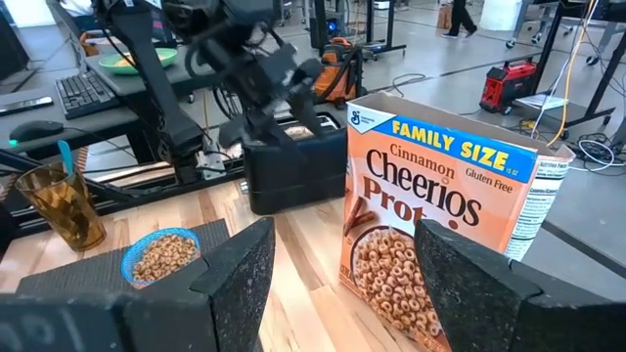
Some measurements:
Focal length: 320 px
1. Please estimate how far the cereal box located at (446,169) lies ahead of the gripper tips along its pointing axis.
To be level with the cereal box located at (446,169), the gripper must still advance 20.4 cm.
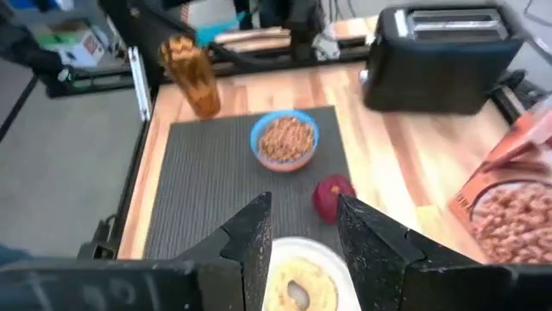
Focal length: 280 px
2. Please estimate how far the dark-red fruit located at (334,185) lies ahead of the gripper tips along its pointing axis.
To be level with the dark-red fruit located at (334,185), the gripper must still advance 28.3 cm.
